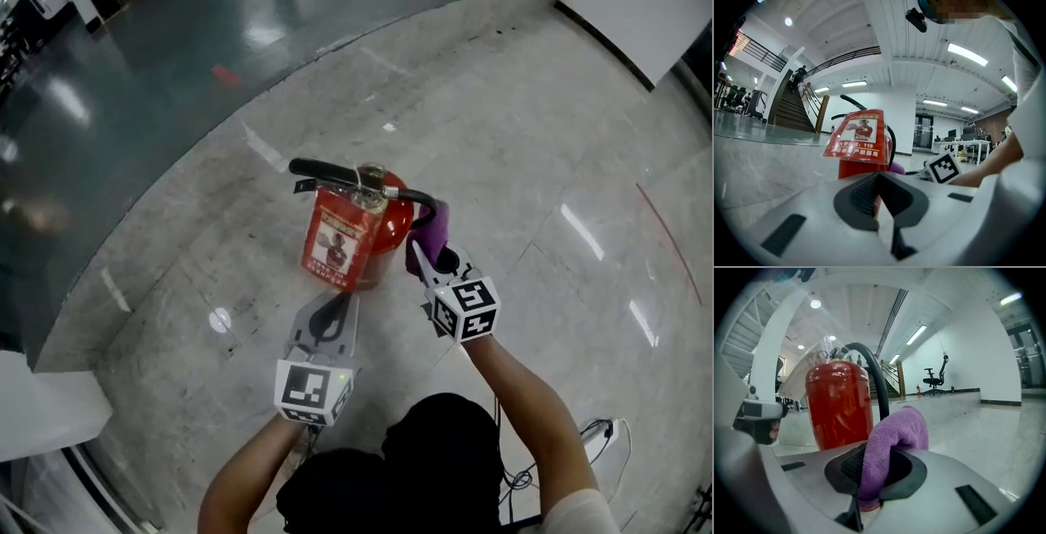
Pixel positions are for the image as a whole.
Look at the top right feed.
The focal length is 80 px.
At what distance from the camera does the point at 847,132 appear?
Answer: About 11.8 cm
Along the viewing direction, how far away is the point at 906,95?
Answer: About 284.8 cm
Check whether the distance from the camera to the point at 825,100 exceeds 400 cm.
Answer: No
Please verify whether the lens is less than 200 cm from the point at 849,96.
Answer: No
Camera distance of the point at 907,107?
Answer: About 278.8 cm
